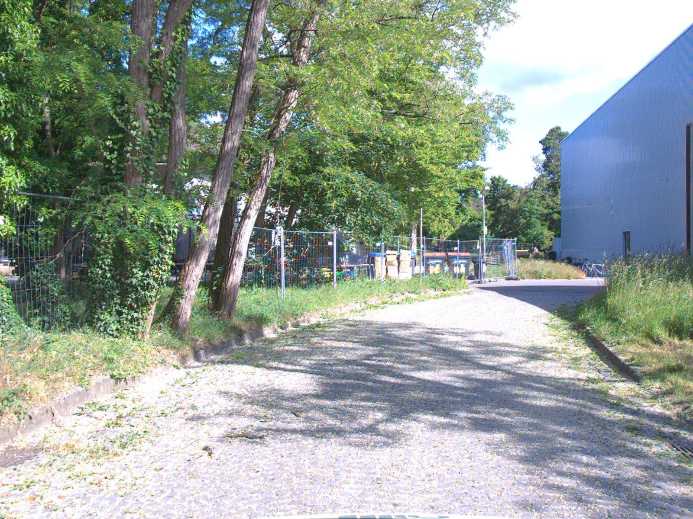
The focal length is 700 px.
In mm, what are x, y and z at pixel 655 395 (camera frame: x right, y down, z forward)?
(3418, 1431, 7695)

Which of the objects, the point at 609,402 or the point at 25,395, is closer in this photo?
the point at 25,395

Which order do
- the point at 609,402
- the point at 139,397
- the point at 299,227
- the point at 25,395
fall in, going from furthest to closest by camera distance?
the point at 299,227
the point at 139,397
the point at 609,402
the point at 25,395

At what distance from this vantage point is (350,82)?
10.3 metres

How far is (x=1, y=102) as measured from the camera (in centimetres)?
654

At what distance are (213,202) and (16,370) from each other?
13.5 feet

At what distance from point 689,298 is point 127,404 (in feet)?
28.9

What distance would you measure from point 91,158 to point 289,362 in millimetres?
9110

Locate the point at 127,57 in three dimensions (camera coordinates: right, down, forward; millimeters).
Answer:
(-2338, -2055, 7473)

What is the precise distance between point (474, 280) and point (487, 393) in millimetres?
26073

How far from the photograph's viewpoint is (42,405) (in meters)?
6.55

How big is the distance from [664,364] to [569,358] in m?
1.50

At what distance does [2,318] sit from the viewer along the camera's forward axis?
28.2 ft

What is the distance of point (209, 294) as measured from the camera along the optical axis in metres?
13.0

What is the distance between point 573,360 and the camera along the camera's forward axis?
989cm

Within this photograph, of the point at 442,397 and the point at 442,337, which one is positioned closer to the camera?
the point at 442,397

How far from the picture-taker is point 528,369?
29.8 ft

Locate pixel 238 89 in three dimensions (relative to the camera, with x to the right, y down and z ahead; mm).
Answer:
(-1582, -2363, 10192)

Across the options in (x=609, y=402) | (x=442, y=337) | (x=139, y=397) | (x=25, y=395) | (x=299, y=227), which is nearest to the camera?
(x=25, y=395)

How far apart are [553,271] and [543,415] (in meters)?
33.7

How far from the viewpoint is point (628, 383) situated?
26.9 ft

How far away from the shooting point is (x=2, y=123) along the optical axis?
7.46 meters

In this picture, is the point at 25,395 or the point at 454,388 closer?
the point at 25,395
